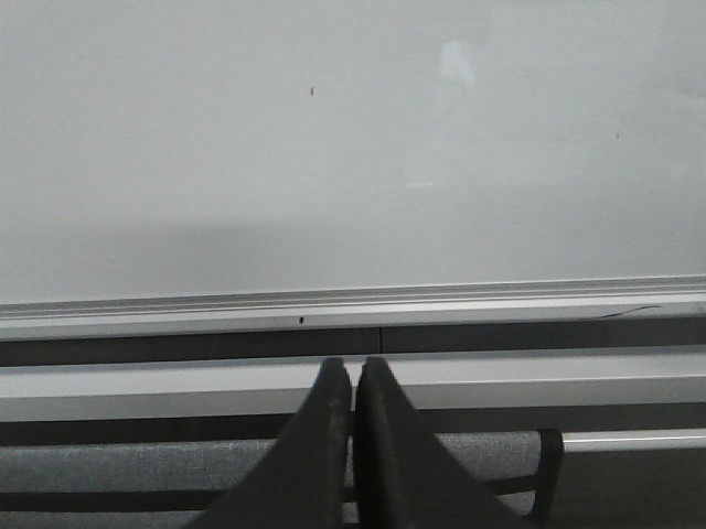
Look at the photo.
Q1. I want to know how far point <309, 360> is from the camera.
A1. 26.0 cm

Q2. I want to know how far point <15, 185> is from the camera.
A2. 19.7 cm

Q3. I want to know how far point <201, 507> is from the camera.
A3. 31.9 cm

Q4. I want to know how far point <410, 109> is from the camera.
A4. 17.9 cm

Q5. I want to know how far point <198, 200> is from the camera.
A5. 20.0 cm

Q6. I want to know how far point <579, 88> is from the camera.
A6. 17.5 cm

